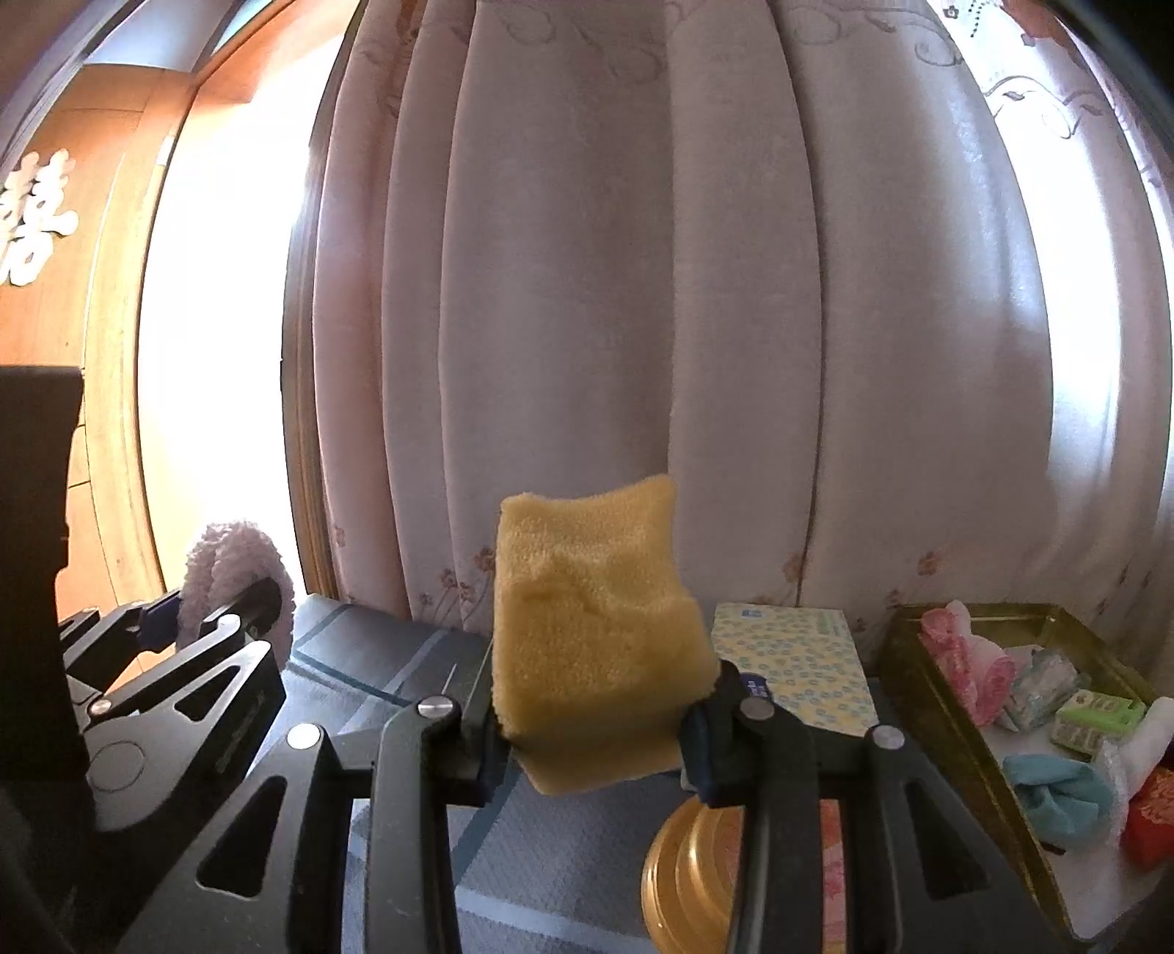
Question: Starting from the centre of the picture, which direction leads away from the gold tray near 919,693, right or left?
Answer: Left.

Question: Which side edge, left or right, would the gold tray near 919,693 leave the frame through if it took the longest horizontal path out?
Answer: Left.

